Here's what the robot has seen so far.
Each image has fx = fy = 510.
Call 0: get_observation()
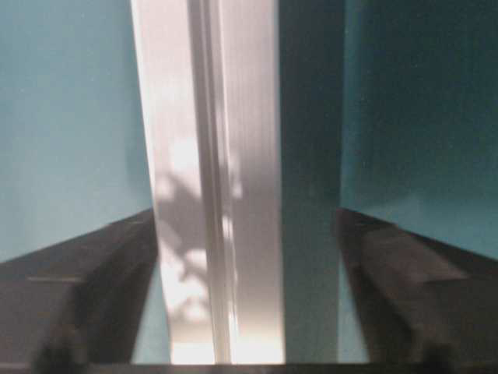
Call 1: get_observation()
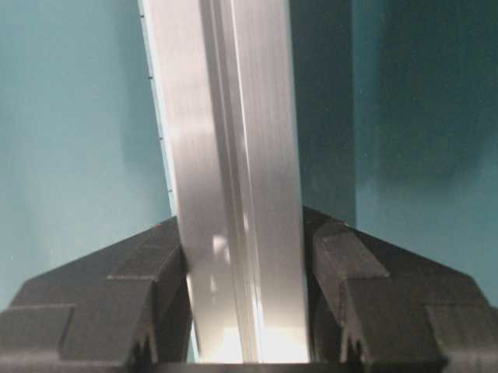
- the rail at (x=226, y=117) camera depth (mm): 114
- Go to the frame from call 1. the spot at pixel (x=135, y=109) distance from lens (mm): 166
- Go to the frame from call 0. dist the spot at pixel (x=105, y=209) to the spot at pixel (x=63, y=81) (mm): 46
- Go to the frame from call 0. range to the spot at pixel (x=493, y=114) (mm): 159
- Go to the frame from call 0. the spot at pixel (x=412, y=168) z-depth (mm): 167
